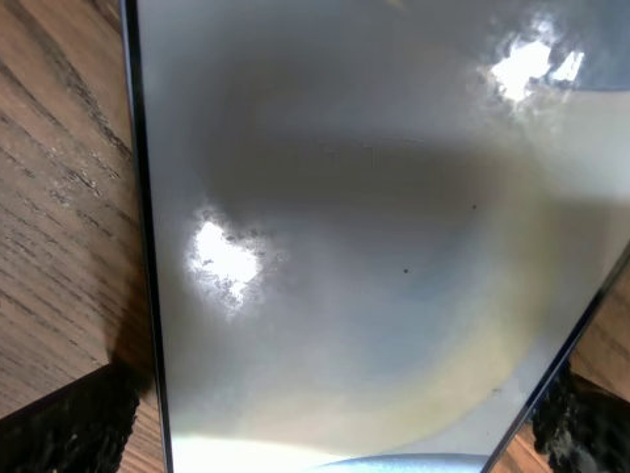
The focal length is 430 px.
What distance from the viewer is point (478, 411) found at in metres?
0.09

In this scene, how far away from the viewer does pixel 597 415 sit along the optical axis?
73mm

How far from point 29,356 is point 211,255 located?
54 millimetres

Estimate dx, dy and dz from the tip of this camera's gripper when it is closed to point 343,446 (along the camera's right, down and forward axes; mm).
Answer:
(2, 15, 3)

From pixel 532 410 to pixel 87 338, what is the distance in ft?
0.32

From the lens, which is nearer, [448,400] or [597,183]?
[597,183]

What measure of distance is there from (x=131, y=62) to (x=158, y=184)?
1.9 cm

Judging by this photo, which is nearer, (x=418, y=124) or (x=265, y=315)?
(x=418, y=124)

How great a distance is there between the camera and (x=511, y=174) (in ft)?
0.21

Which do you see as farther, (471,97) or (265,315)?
(265,315)

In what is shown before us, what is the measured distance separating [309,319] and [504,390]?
0.04 m

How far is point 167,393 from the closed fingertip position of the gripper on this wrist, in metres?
0.04

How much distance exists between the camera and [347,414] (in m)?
0.09

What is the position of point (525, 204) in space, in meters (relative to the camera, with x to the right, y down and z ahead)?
(0.034, -0.005, 0.066)

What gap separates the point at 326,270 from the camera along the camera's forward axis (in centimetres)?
7.5

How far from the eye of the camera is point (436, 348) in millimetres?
82

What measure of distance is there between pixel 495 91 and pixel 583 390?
0.197ft

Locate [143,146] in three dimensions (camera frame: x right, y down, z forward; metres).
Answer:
(-0.026, -0.014, 0.067)

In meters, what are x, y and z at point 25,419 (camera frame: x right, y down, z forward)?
(-0.045, 0.029, 0.069)

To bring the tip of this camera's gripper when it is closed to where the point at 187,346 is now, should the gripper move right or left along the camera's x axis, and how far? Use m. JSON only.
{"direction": "left", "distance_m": 0.031}

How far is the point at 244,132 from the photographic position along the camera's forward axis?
0.211 feet

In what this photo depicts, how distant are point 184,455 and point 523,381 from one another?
0.269 ft

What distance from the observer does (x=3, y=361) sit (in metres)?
0.10

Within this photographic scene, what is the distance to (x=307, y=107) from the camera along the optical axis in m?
0.06
